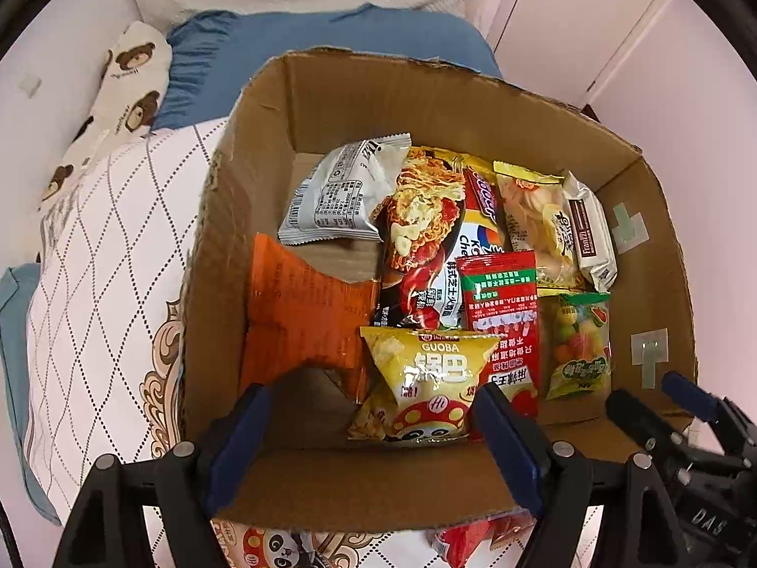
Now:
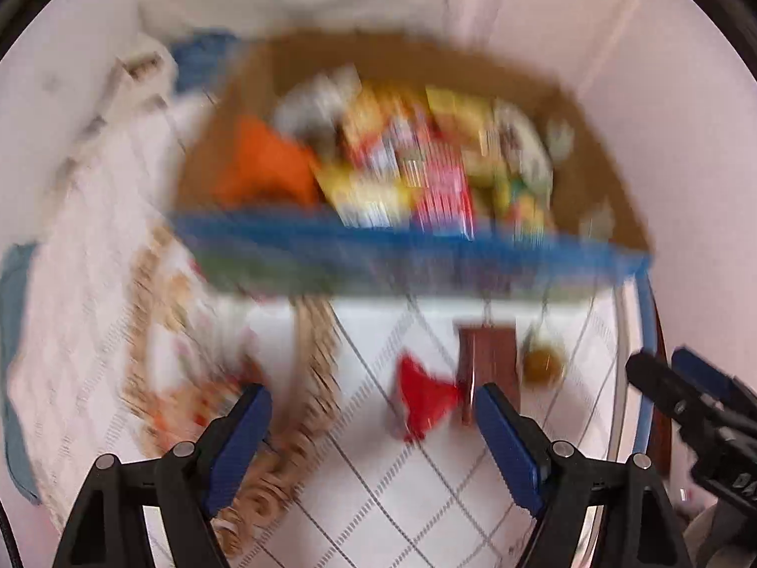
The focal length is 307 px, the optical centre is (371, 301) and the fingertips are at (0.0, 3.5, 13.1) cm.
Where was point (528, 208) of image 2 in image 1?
[591, 331]
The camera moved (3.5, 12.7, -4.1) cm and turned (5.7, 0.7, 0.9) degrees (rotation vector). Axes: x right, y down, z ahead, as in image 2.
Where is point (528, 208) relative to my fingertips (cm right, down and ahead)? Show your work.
In image 1: (591, 331)
Lens distortion: too large to triangulate
Estimated depth ≈ 24.3 cm
Right of the camera ≈ 14.2 cm
Down from the camera ≈ -8.5 cm
From the fingertips = (right, down, depth) − fingertips = (14.2, -8.5, 24.3) − (0.0, 3.5, 13.1) = (14.2, -12.0, 11.2) cm
Between the fingers? no
